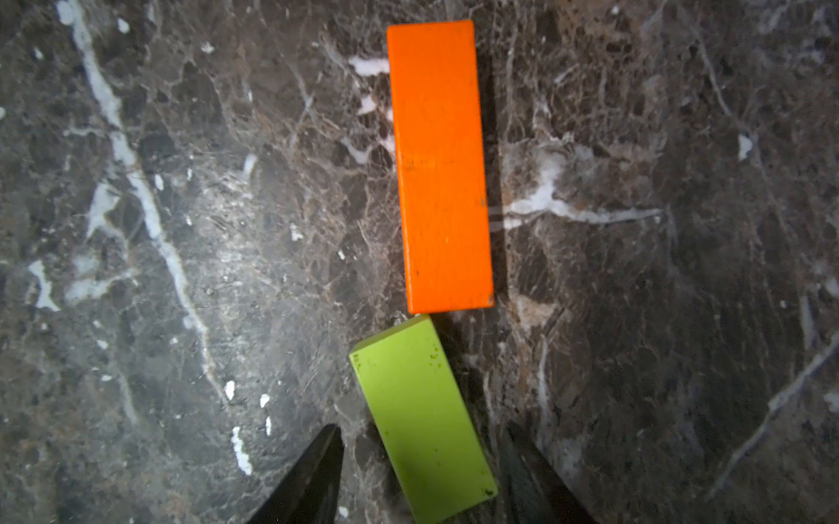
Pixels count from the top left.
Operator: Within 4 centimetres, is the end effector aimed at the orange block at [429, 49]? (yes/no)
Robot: no
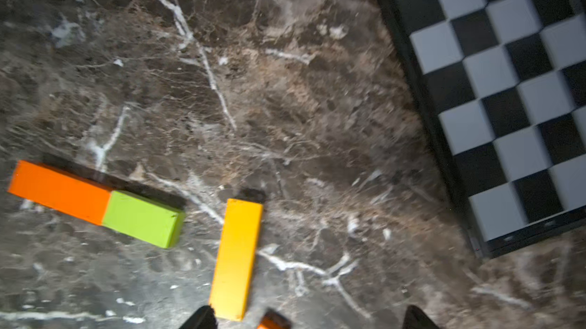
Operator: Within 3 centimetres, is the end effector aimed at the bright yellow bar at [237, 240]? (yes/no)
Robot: no
